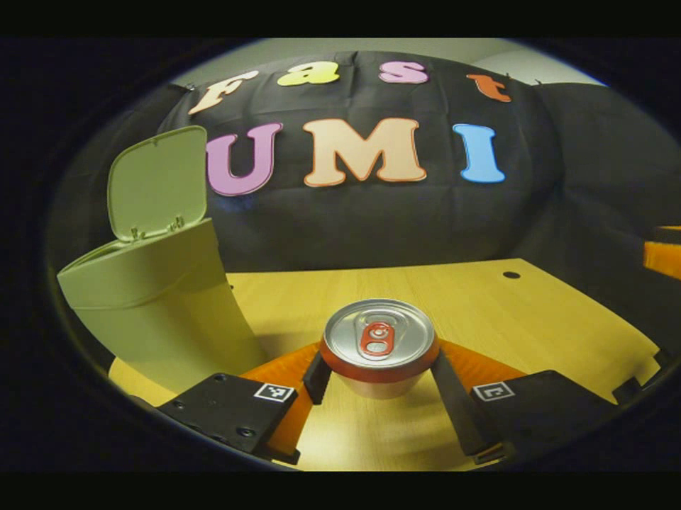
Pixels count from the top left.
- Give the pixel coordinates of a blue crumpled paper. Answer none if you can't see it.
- none
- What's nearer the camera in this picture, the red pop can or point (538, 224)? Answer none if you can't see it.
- the red pop can
